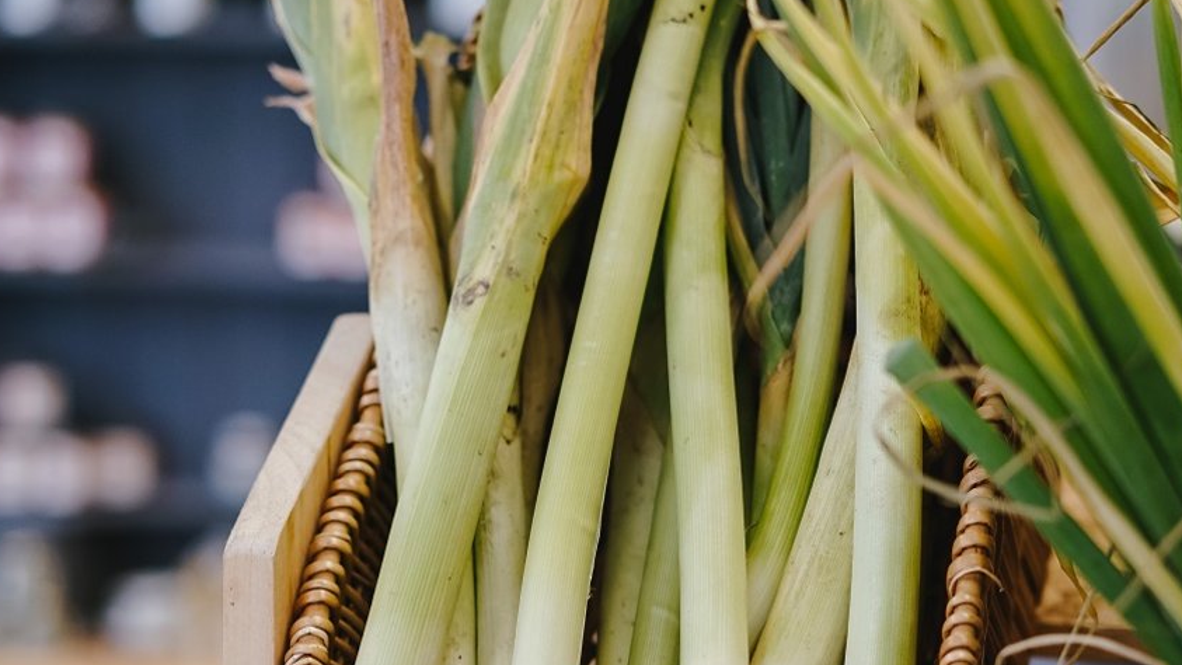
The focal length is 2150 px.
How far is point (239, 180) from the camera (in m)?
2.210
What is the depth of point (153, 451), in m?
2.207
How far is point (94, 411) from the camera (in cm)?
221.5
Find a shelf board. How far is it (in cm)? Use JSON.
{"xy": [146, 275], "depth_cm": 211.8}
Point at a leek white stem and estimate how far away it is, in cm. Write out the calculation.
Location: (805, 376)
Edges: (753, 643), (839, 143)
Span in pixels = sqrt((839 - 753)**2 + (643 - 143)**2) = 507 px
Actual span ~ 24.9 cm
Depth = focal length * actual span / span in pixels = 2150 * 24.9 / 507 = 105.6 cm
